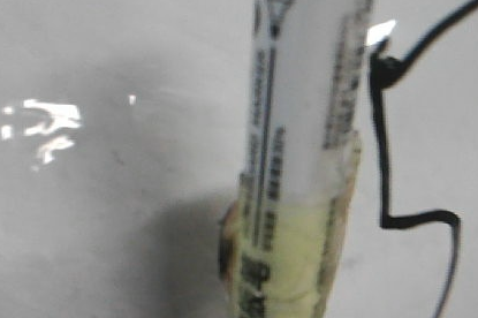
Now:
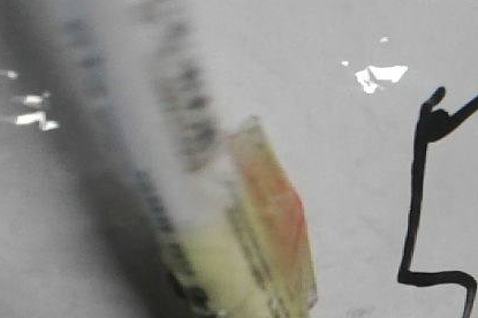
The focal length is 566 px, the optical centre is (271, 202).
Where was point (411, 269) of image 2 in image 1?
[392, 213]
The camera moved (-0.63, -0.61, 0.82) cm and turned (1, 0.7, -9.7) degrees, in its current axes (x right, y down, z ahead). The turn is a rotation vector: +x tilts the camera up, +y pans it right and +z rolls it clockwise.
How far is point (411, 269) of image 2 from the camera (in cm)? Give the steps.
Same point in image 1: (392, 213)
Lens distortion: small
Corrected for the turn = (392, 213) rotated by (-1, -0.7, 9.7) degrees = (381, 242)
Disparity in x = 381 − 411 = -30 px
Pixels from centre = 381 − 271 = 110 px
Depth = (focal length × move right − pixels from centre × move ahead) / disparity = (566 × (-0.63) − 110 × 0.82) / (-30) = (-356.58 − 90.2) / (-30) = -446.78 / (-30) = 14.9 cm
